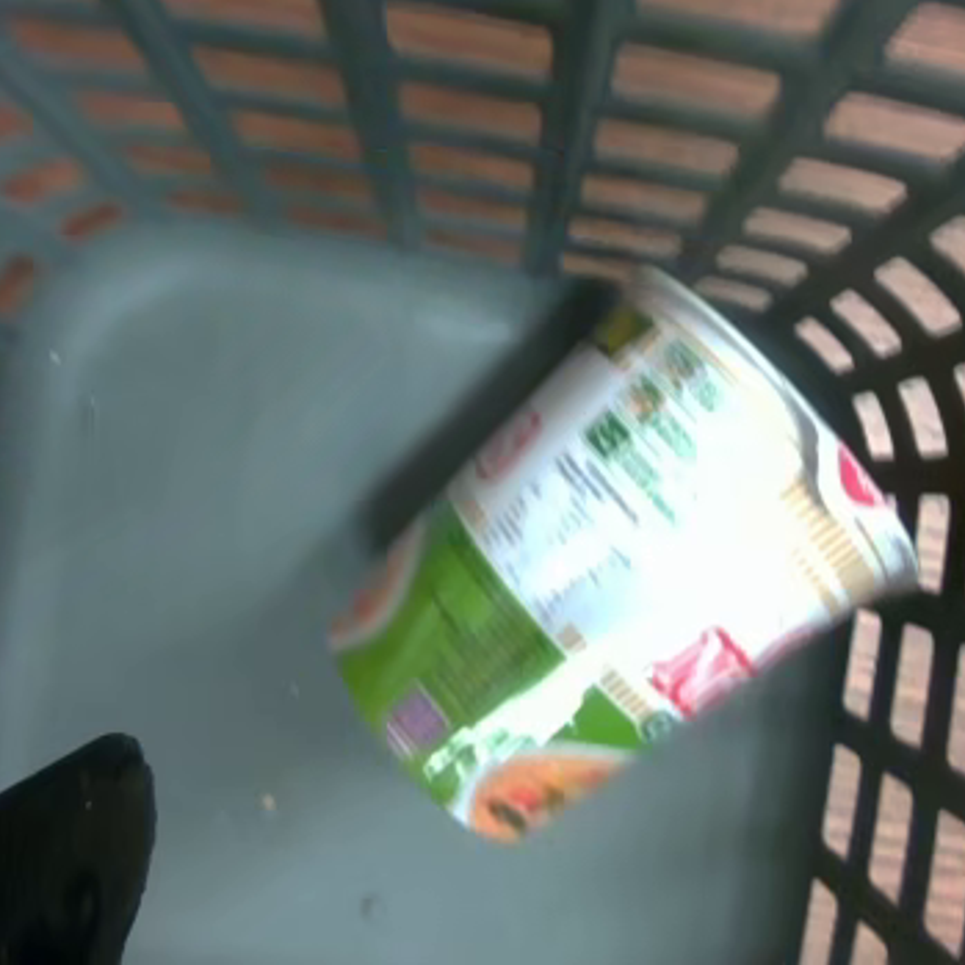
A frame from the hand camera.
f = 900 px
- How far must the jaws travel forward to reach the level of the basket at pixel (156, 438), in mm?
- 156 millimeters
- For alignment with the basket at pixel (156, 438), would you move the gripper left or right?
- left
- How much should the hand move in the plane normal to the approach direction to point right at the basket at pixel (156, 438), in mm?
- 114 millimeters to the left; 29 millimeters down
